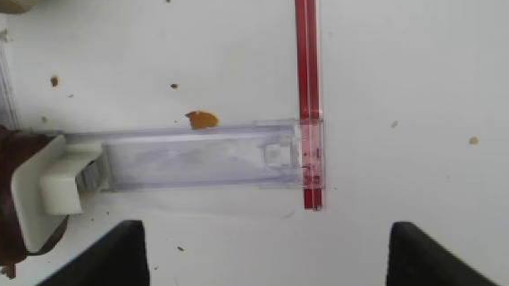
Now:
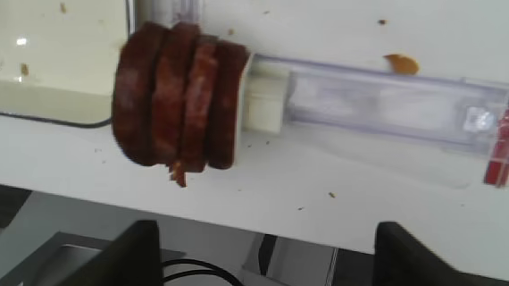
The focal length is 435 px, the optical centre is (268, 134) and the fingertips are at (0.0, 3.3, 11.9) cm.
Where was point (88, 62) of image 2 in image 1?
out of view
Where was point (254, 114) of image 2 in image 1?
[52, 198]
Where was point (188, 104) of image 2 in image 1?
out of view
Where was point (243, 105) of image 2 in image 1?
[26, 195]
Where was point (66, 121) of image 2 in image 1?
out of view
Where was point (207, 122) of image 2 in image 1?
out of view
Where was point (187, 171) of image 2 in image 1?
[13, 262]
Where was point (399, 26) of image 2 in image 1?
[189, 87]
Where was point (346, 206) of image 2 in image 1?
[196, 256]
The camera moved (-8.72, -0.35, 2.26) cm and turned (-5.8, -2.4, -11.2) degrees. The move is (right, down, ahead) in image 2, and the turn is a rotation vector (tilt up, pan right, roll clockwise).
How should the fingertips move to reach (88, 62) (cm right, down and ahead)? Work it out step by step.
Same point in image 1: out of view, so can't triangulate
Depth ≈ 23.4 cm
Right of the camera = (x - centre x) · depth / focal length = (88 - 268) · 23.4 / 435 = -9.7 cm
Down from the camera = (y - centre y) · depth / focal length = (62 - 134) · 23.4 / 435 = -3.9 cm
From the fingertips = (right, down, depth) - fingertips = (-9.7, -3.9, 23.4) - (0.0, 3.3, 11.9) = (-9.7, -7.2, 11.5) cm
Between the fingers? no
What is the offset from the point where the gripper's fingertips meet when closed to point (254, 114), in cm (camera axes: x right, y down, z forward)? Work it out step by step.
Same point in image 1: (52, 198)
Lens distortion: small
With the camera's turn undone = (52, 198) rotated by (5.8, 2.4, 11.2) degrees = (71, 113)
Disparity in x = 71 - 254 = -183 px
Pixels from centre = 71 - 268 = -197 px
Depth = (focal length · move right - pixels from centre · move ahead) / disparity = (435 · (-8.72) - (-197) · 2.26) / (-183) = (-3793.2 - (-445.22)) / (-183) = -3347.98 / (-183) = 18.3 cm
Right of the camera = (x - centre x) · depth / focal length = (254 - 268) · 18.3 / 435 = -0.6 cm
Down from the camera = (y - centre y) · depth / focal length = (114 - 134) · 18.3 / 435 = -0.8 cm
From the fingertips = (right, down, depth) - fingertips = (-0.6, -0.8, 18.3) - (0.0, 3.3, 11.9) = (-0.6, -4.1, 6.4) cm
Between the fingers? no
